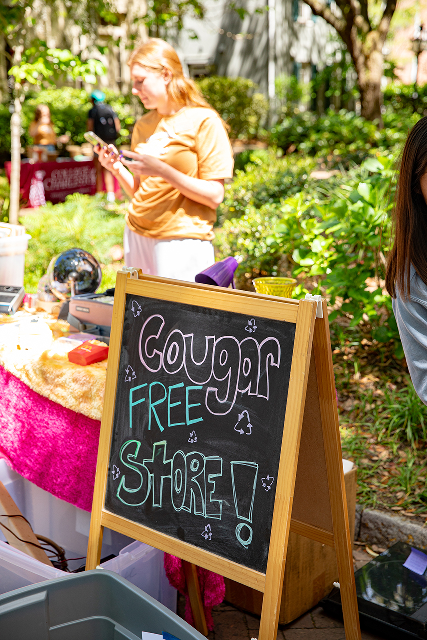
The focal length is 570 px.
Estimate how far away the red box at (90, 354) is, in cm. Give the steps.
Opposite edges: (68, 359), (108, 347)
True span ≈ 15.6 cm
Span in pixels = √((108 - 68)² + (359 - 347)²) = 42 px
Distance = focal length · true span / span in pixels = 570 · 15.6 / 42 = 211.7 cm
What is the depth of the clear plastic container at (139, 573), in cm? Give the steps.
Opposite edges: (100, 565), (176, 613)
True span ≈ 29.3 cm
Span in pixels = √((176 - 100)² + (613 - 565)²) = 90 px
Distance = focal length · true span / span in pixels = 570 · 29.3 / 90 = 185.6 cm
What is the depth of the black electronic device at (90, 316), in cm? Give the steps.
Opposite edges: (109, 289), (109, 337)
True span ≈ 20.4 cm
Span in pixels = 337 - 289 = 48 px
Distance = focal length · true span / span in pixels = 570 · 20.4 / 48 = 242.2 cm
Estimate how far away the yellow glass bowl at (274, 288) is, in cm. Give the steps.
Opposite edges: (252, 282), (294, 288)
True span ≈ 15.7 cm
Span in pixels = √((294 - 252)² + (288 - 282)²) = 42 px
Distance = focal length · true span / span in pixels = 570 · 15.7 / 42 = 213.1 cm
